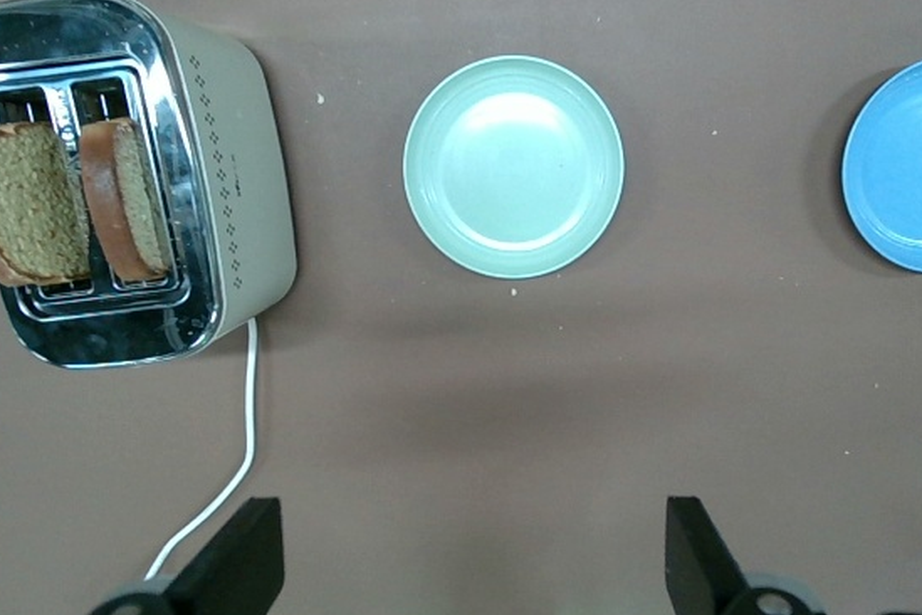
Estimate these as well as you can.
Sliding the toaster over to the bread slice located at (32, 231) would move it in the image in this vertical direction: down.
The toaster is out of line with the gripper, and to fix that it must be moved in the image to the right.
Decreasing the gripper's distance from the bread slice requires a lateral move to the left.
